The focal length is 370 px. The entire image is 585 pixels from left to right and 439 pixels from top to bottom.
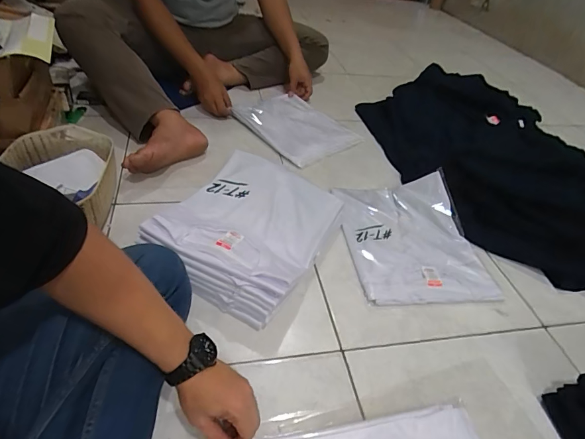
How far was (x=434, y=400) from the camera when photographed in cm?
55.5

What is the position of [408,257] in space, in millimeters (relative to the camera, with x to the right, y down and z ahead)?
(236, 78, 761)

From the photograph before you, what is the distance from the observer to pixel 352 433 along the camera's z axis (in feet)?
1.628

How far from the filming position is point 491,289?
28.62 inches

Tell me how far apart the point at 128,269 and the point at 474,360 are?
55.3cm

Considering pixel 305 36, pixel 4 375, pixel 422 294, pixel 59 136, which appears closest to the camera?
pixel 4 375

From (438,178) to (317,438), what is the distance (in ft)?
2.047

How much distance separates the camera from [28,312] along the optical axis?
1.311ft

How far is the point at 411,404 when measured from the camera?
0.549 m

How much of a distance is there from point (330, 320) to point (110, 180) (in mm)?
511

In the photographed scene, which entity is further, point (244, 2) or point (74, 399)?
point (244, 2)

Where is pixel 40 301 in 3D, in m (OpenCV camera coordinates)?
(-0.284, 0.092, 0.410)

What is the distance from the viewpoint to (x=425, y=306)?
684 millimetres

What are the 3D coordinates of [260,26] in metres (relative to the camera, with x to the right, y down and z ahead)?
(-0.105, -0.631, 1.246)

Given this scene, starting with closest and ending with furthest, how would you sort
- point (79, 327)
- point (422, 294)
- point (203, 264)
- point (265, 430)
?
point (79, 327) < point (265, 430) < point (203, 264) < point (422, 294)

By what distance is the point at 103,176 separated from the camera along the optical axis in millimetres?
735

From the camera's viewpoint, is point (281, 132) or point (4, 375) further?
point (281, 132)

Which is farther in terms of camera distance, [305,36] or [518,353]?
[305,36]

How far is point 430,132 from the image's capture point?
1173 millimetres

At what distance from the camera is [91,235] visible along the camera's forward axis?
14.99 inches

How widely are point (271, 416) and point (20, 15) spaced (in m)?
0.944

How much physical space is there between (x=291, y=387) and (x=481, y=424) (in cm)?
27.9

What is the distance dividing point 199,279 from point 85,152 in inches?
15.41
